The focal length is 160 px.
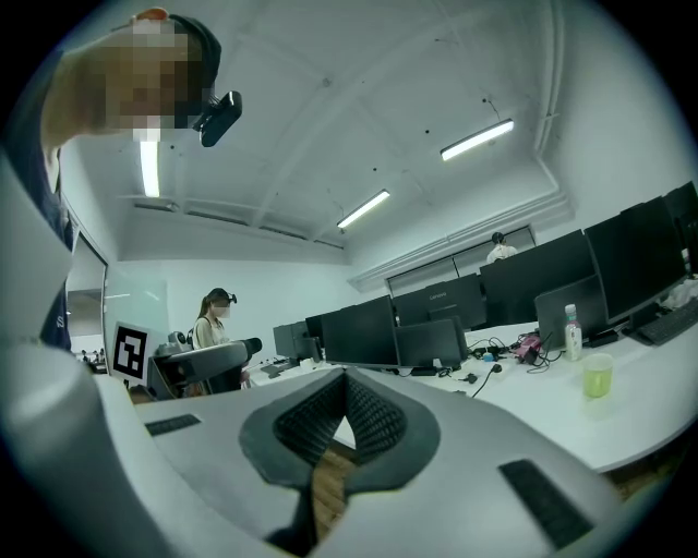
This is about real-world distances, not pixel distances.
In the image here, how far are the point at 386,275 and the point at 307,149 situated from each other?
3.21 metres

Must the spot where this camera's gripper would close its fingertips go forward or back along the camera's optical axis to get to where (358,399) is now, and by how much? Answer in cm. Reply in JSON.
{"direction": "back", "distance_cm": 2.3}

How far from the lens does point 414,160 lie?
2.42 metres

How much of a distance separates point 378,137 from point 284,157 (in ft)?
4.78

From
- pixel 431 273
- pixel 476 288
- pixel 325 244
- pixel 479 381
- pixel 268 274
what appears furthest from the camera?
pixel 325 244

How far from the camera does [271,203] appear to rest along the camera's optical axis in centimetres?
285.5

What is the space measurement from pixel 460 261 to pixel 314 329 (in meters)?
3.41

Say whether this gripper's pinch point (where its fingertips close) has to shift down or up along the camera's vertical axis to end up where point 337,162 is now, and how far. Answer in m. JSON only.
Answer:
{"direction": "up", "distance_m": 2.044}

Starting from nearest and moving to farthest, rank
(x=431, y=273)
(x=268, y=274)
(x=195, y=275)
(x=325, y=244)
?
(x=195, y=275) → (x=268, y=274) → (x=431, y=273) → (x=325, y=244)

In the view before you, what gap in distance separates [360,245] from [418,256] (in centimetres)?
167.4

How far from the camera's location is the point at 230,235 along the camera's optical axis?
8.934 ft

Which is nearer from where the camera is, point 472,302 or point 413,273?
point 472,302

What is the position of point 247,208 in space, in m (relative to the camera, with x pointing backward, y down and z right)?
(-2.825, -1.503, -2.013)

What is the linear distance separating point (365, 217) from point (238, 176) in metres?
2.86

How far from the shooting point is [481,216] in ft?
8.23

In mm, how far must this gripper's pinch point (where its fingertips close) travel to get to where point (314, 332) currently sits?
1783

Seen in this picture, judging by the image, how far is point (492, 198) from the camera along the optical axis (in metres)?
2.31

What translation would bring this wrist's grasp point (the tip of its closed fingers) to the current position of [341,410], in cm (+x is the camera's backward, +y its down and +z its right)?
(1.2, 3.2, 0.3)

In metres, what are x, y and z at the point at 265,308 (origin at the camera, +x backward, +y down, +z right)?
(-2.699, 0.441, -1.443)

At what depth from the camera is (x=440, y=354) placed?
735 mm

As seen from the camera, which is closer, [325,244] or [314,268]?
[314,268]

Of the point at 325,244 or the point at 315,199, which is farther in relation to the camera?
the point at 325,244

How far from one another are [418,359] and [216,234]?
3566mm

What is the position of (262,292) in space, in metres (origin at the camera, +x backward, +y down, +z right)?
(-2.772, 0.158, -1.541)

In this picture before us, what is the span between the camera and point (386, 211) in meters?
3.79

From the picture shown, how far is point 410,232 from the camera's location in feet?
11.62

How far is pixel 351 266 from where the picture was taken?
186.15 inches
